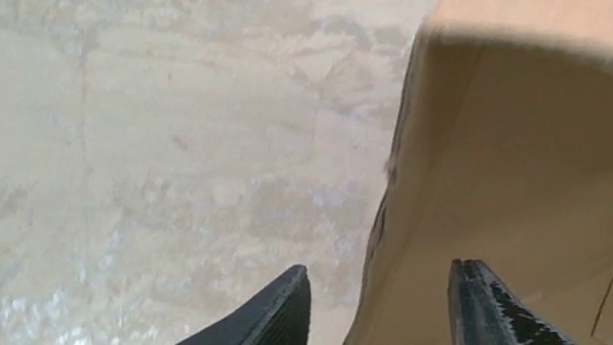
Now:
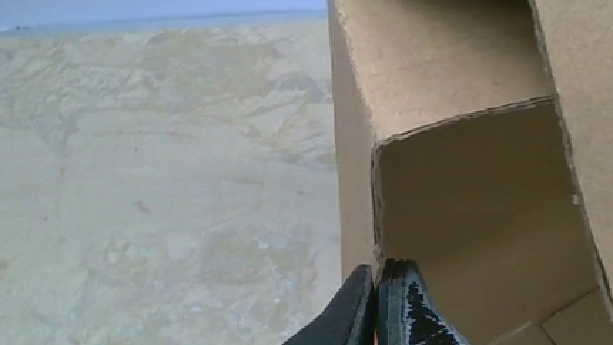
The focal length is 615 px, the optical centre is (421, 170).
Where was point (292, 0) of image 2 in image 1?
out of view
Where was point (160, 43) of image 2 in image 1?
out of view
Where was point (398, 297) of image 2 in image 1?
on the gripper
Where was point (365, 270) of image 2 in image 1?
on the gripper
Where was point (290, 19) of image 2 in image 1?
out of view
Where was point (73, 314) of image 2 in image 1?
[109, 257]
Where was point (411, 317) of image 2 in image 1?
on the gripper
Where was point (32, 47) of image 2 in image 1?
out of view
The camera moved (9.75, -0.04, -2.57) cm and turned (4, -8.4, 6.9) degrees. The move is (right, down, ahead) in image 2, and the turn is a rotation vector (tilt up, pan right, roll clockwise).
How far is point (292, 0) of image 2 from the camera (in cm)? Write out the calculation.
In image 1: out of view, so can't triangulate
Estimated depth: about 56.3 cm
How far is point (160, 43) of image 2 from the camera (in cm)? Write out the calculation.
In image 1: out of view, so can't triangulate
Estimated depth: about 50.7 cm
